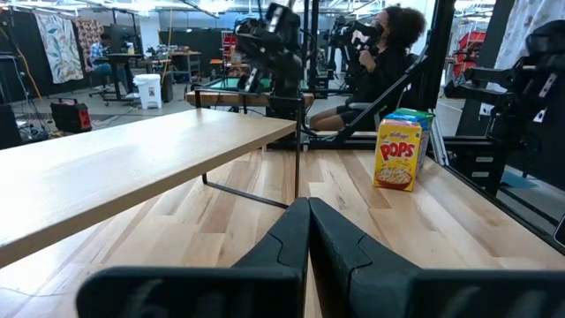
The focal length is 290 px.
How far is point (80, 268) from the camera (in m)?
0.340
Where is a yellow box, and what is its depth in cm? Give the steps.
Pixel: (398, 159)
Endpoints: (393, 187), (401, 121)
Size in pixels = √((401 − 393)² + (187 − 121)²) = 66 px
Physical size ≈ 12.6 cm
Depth = focal length × physical size ÷ size in pixels = 290 × 12.6 ÷ 66 = 55.4 cm
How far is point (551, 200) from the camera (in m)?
2.228
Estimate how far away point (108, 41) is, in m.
3.951
